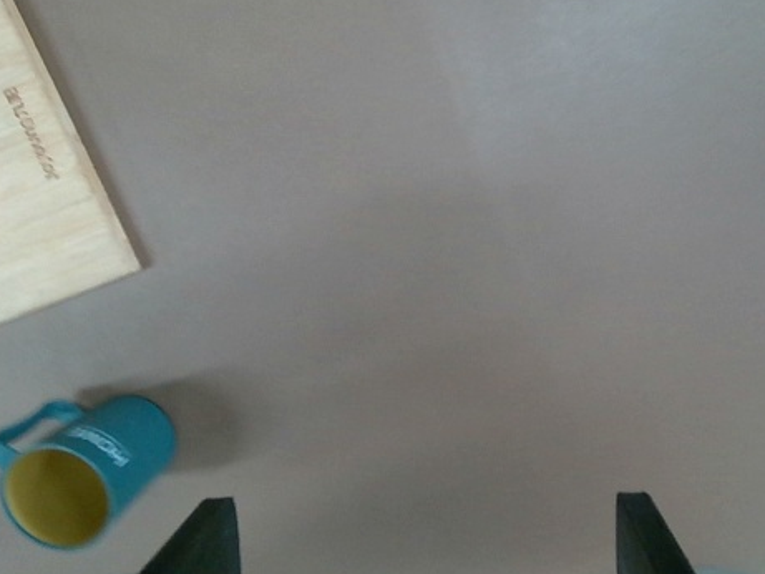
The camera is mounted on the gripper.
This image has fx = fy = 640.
Say whether the arm needs to shift left or right to align with the cup at (65,486). left
Give me the depth of the cup at (65,486). (in centimetres) Number only. 47.8
